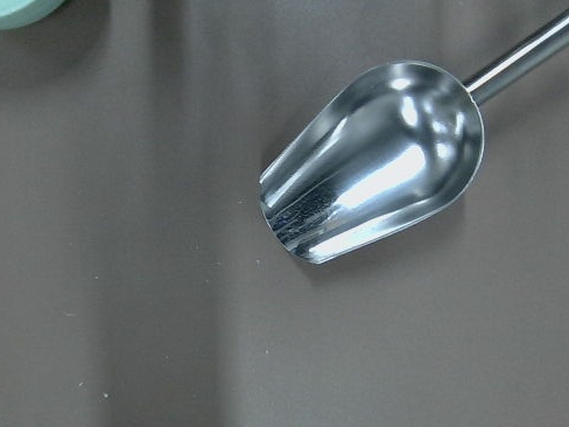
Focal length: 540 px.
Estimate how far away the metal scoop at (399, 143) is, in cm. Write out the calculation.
Actual size ≈ 20.8 cm
Endpoints: (281, 241), (546, 24)
Size in the image = sqrt((546 - 281)^2 + (241 - 24)^2) = 343 px
Distance = focal length * actual size / size in the image = 540 * 20.8 / 343 = 32.7 cm
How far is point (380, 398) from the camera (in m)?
0.38
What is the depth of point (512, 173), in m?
0.37
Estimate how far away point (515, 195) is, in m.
0.37
